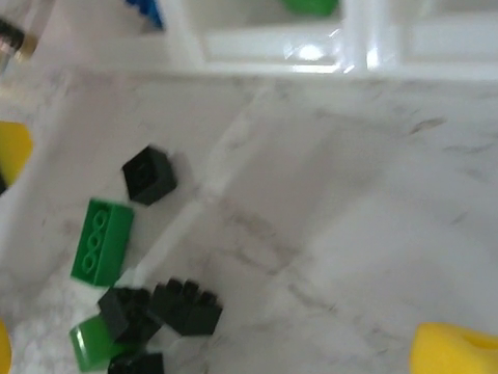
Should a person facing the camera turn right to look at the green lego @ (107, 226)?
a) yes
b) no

a

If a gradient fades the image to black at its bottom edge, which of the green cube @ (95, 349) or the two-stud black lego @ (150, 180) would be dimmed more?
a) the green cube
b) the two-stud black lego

a

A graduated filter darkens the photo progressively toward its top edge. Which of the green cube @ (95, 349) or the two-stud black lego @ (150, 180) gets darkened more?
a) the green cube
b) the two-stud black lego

b

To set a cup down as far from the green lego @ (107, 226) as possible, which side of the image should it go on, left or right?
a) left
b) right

b

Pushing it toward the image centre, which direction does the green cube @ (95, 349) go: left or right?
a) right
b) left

a

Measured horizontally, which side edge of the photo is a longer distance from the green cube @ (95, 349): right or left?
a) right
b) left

a

